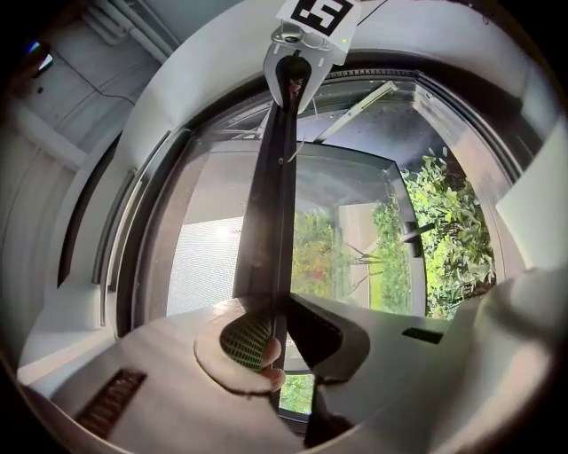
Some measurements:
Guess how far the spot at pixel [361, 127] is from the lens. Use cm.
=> 39.9 cm
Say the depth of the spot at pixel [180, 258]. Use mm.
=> 322 mm
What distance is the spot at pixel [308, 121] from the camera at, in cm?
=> 37.2 cm
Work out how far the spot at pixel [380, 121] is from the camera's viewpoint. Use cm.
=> 36.1 cm
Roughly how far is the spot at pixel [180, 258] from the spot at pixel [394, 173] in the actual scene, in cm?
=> 81.2 cm
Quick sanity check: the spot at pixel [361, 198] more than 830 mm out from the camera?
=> No
